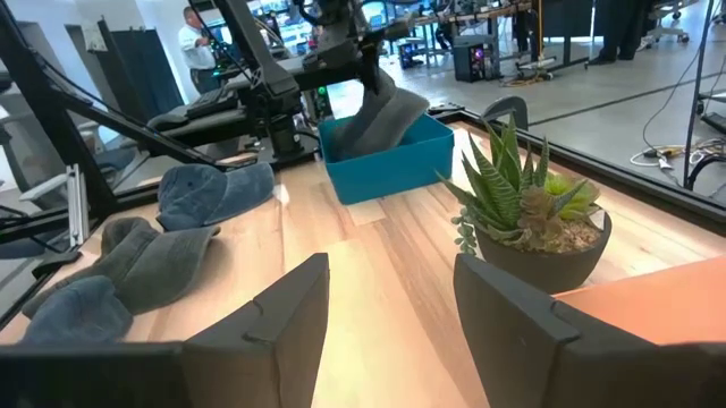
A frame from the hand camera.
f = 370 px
* **the bin distance from lens:** 19.9 inches
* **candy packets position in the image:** not visible
* **further back: the surface at column 694, row 173 or the surface at column 258, row 223:** the surface at column 694, row 173
